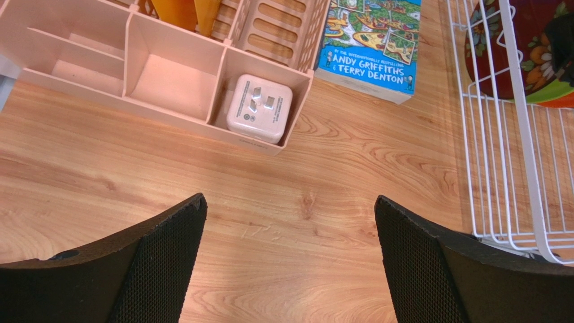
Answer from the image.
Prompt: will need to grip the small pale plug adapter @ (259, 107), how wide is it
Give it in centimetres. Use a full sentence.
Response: The width across the small pale plug adapter @ (259, 107) works out to 5.6cm.

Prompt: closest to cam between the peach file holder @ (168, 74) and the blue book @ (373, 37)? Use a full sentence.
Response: Of the peach file holder @ (168, 74) and the blue book @ (373, 37), the lower depth value goes to the peach file holder.

